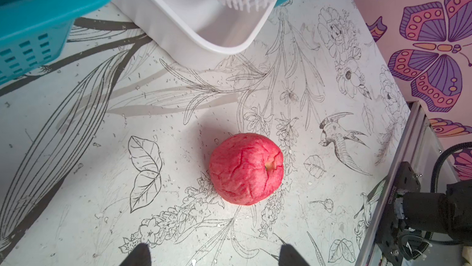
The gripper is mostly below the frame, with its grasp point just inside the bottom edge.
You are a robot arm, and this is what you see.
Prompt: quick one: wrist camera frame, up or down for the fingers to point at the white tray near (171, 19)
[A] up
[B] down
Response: A

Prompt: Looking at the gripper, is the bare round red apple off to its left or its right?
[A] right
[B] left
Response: A

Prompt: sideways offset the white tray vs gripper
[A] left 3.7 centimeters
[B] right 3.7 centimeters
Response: A

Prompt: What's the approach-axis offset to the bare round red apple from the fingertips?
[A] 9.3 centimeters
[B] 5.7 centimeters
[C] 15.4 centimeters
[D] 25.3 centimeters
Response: A

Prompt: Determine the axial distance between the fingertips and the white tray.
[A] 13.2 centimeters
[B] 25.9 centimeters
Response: A

